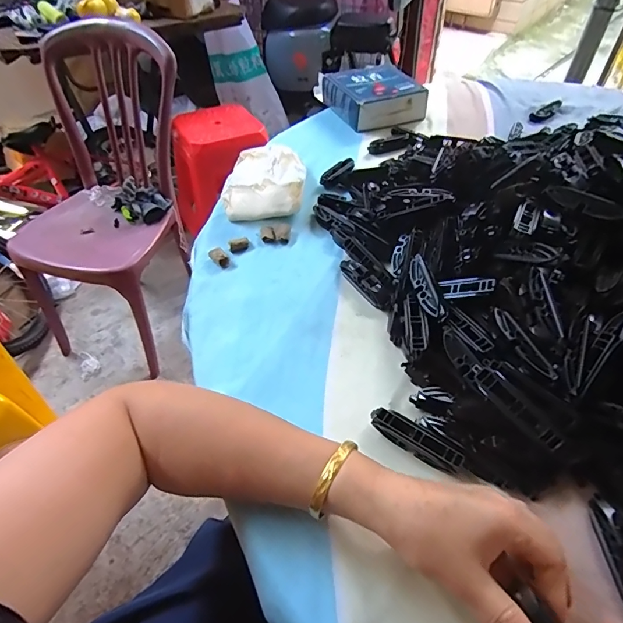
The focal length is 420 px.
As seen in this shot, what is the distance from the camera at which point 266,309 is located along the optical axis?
45.1 cm

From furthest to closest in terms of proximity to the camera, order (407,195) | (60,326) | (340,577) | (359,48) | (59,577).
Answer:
(359,48)
(60,326)
(407,195)
(340,577)
(59,577)

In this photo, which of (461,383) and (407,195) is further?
(407,195)

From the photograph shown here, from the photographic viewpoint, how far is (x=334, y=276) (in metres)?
0.48

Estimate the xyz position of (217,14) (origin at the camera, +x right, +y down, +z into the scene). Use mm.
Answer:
(-385, -1213, 1736)

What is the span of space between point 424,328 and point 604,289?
0.537 ft

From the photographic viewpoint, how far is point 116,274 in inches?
44.86

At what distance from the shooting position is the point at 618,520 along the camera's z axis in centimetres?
29.4

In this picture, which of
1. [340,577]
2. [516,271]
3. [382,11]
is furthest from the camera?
[382,11]

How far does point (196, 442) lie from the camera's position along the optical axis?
287 mm

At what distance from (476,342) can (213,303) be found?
0.27m

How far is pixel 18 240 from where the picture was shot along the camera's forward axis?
123.2cm

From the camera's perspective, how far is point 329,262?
1.645 ft

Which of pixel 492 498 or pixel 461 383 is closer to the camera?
pixel 492 498

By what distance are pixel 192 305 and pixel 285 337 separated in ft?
0.39

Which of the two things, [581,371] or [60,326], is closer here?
[581,371]

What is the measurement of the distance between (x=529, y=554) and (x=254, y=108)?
2510 mm

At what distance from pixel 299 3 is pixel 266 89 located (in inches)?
17.28

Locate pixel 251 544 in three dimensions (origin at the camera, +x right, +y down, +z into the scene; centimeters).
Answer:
(-4.3, 16.7, 30.4)

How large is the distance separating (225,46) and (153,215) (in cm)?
127.5

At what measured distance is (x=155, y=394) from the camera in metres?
0.32

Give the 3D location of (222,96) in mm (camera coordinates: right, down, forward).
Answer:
(-508, -1224, 2413)

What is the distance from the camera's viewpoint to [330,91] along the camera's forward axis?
0.79 metres
